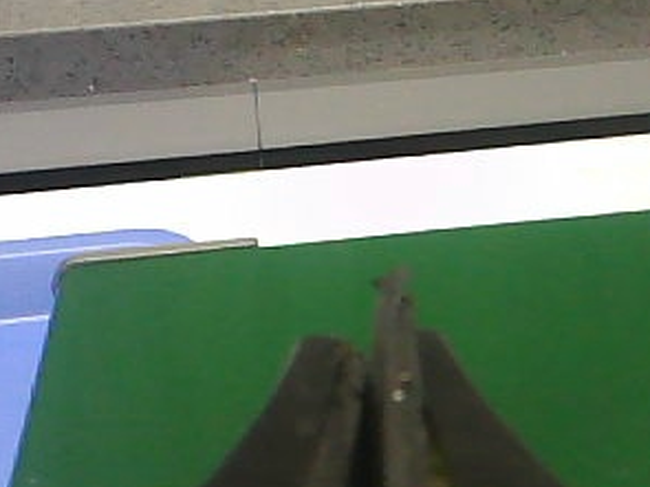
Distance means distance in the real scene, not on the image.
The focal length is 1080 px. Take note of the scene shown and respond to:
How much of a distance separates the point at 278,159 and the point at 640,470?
1.080ft

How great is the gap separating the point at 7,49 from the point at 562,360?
1.101 ft

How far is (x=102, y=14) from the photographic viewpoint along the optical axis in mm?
560

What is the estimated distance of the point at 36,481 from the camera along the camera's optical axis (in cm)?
33.9

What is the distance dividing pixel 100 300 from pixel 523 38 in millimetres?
274

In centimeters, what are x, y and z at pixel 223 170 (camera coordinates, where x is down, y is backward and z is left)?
(-4.1, -60.9, 5.7)

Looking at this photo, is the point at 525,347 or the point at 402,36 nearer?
the point at 525,347

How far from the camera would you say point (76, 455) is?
34.7cm

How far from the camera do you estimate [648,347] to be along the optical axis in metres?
0.36

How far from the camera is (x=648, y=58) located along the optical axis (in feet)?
1.89

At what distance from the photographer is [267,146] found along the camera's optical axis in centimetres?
60.2

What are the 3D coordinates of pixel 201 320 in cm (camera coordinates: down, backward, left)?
(2.8, -39.6, 4.4)

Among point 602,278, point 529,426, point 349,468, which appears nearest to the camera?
point 349,468

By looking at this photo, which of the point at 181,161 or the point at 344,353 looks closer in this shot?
the point at 344,353

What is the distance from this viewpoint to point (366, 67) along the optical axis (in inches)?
22.46

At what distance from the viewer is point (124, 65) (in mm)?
562

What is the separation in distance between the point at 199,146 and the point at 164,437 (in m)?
0.28

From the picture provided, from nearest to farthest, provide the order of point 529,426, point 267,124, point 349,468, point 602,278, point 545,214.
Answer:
point 349,468 < point 529,426 < point 602,278 < point 545,214 < point 267,124

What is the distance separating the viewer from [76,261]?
427 millimetres

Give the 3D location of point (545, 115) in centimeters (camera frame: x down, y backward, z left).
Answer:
(-7.1, -59.7, -12.3)

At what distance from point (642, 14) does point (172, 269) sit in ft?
0.96

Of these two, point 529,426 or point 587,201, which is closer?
point 529,426

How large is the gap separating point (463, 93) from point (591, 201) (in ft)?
0.30
